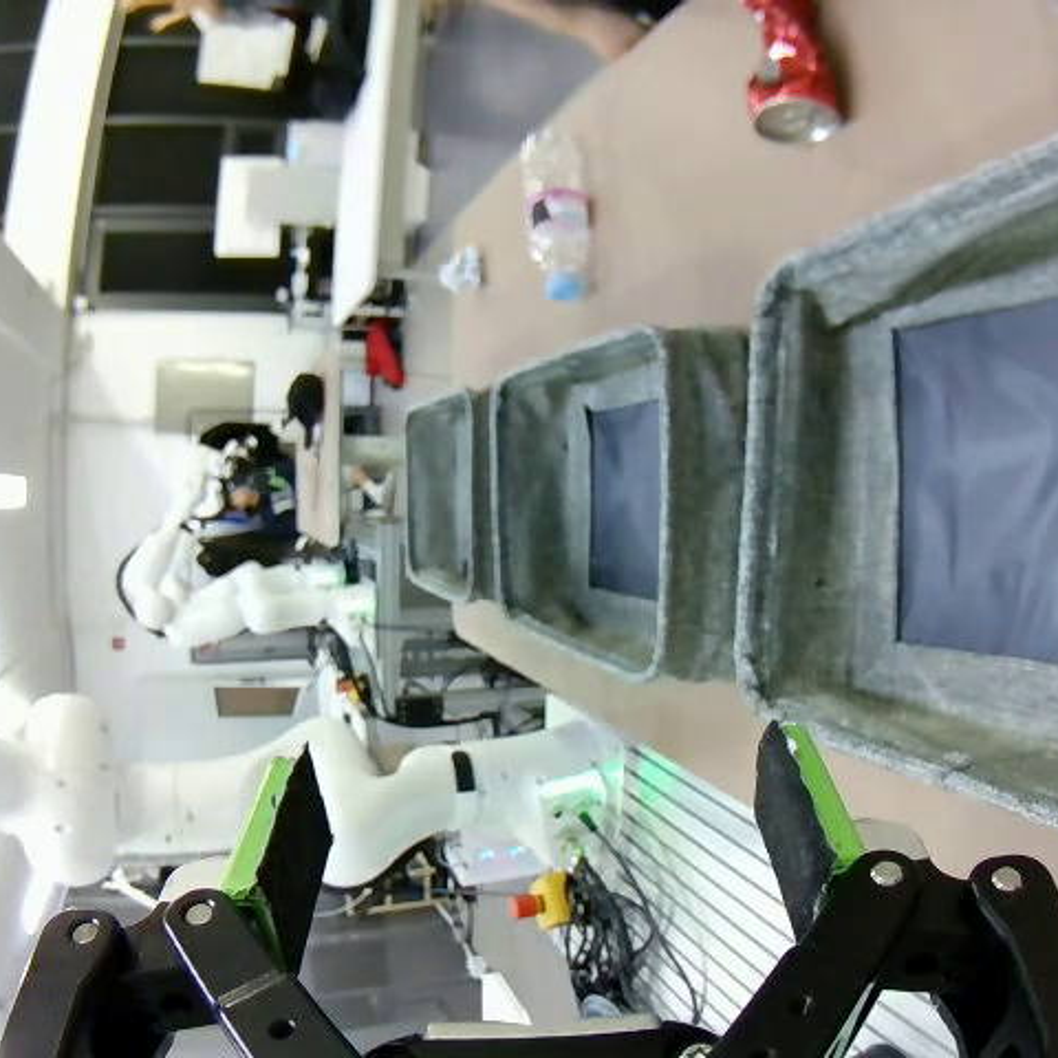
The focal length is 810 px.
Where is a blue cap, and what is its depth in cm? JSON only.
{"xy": [565, 285], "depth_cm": 69.3}
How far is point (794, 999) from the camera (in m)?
0.076
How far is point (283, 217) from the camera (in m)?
3.962
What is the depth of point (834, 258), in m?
0.329
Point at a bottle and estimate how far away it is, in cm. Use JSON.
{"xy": [554, 188], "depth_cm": 68.7}
